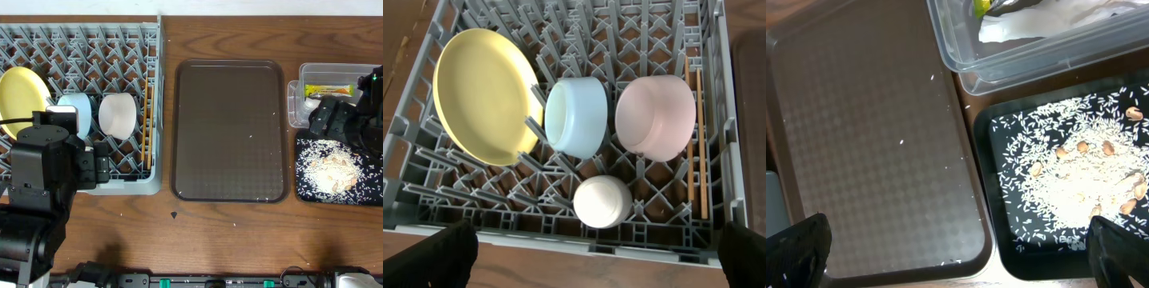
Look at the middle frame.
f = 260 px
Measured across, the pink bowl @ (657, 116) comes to 106 mm.
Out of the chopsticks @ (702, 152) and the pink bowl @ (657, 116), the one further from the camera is the chopsticks.
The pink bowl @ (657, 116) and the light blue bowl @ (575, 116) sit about 96 mm from each other.
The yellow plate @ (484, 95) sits 358 mm from the camera.
